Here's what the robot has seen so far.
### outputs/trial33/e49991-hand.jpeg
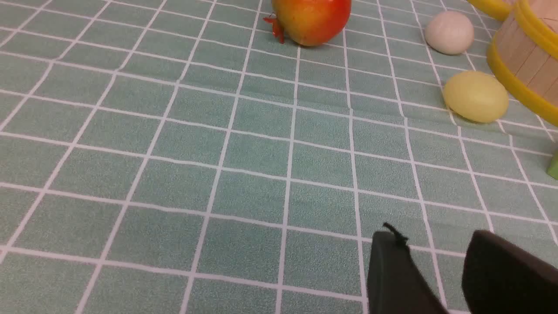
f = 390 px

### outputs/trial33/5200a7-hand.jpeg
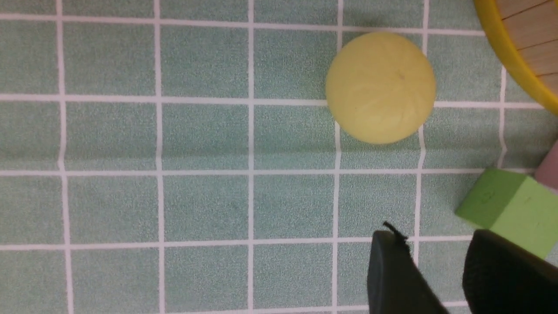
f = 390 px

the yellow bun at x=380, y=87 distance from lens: 19cm
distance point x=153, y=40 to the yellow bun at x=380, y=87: 12cm
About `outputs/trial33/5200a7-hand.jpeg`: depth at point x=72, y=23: 21cm
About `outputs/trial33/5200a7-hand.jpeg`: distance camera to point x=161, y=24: 21cm
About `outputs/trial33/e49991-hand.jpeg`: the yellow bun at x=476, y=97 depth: 33cm
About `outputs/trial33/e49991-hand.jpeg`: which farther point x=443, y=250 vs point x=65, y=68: point x=65, y=68
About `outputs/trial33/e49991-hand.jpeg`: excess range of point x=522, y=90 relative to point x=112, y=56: 6cm
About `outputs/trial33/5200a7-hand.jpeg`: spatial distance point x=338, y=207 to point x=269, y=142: 6cm
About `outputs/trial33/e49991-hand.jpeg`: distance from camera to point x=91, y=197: 24cm
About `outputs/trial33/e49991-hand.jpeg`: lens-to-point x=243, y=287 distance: 22cm
